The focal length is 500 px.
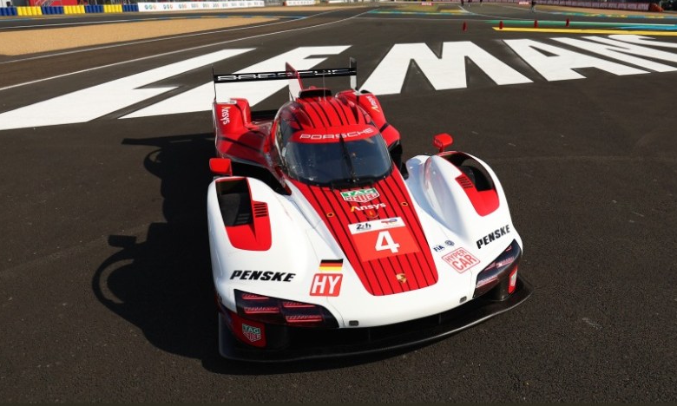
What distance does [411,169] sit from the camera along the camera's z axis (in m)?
5.35

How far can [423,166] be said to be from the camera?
5.25 metres

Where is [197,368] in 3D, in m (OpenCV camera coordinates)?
(-1.01, 1.19, 3.60)

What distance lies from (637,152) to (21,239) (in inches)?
342

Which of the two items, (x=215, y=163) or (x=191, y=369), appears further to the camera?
(x=215, y=163)

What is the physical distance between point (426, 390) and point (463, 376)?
298mm

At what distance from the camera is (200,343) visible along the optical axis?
384 cm

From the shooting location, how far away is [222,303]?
3.59m

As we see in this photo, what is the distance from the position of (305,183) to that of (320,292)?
1.50m

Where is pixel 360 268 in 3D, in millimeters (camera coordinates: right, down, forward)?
(167, 493, 3762)

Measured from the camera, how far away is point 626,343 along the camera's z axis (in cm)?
370

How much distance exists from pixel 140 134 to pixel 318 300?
7.20 meters

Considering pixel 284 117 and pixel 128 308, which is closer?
pixel 128 308

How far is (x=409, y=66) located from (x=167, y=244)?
12.7 m

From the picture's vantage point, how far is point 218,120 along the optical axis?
287 inches

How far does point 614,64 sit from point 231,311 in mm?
16474

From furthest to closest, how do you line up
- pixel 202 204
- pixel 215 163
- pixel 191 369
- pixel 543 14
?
pixel 543 14 > pixel 202 204 > pixel 215 163 > pixel 191 369

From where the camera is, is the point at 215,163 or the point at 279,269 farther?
the point at 215,163

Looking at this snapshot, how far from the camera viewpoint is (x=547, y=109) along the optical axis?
420 inches

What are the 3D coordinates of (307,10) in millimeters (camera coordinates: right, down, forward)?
(-3947, -24683, 64329)

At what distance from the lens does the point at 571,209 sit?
19.6 feet

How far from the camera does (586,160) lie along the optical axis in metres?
7.60

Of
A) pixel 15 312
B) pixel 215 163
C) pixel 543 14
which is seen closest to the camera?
pixel 15 312
